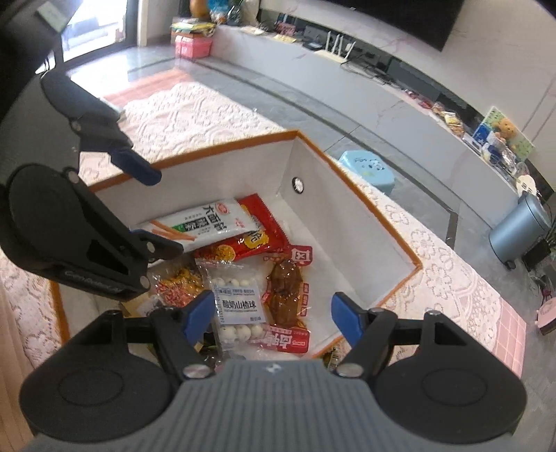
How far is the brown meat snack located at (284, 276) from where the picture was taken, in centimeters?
Its depth is about 30.1 cm.
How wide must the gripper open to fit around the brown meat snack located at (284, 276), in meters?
Maybe 0.033 m.
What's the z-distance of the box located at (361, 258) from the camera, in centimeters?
29.2 cm, roughly.
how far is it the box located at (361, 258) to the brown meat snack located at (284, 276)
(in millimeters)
Around 93 mm, point to point.
